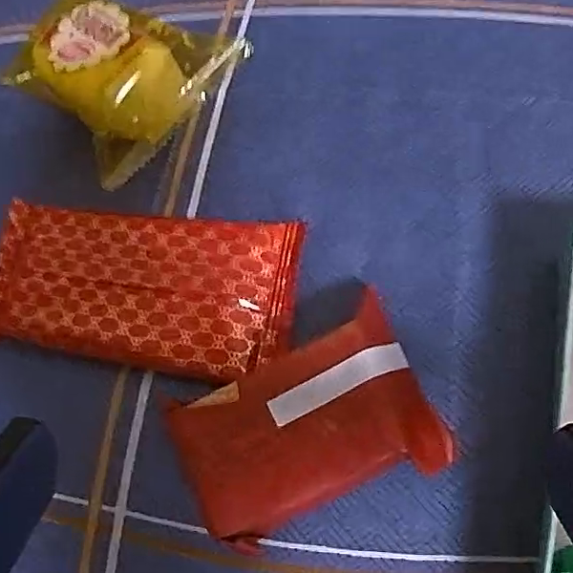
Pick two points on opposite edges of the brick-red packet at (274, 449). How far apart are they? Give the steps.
Real size: about 7.0 cm
Edge pixels: (195, 493), (413, 374)
Apparent size = sqrt((413 - 195)^2 + (493 - 374)^2) = 248 px
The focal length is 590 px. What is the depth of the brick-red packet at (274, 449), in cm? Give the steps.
Depth = focal length * real size / apparent size = 590 * 7.0 / 248 = 16.7 cm
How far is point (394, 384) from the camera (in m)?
0.158
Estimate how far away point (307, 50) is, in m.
0.251
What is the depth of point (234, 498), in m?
0.147
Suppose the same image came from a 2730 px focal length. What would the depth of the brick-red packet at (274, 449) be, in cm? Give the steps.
Depth = focal length * real size / apparent size = 2730 * 7.0 / 248 = 77.1 cm
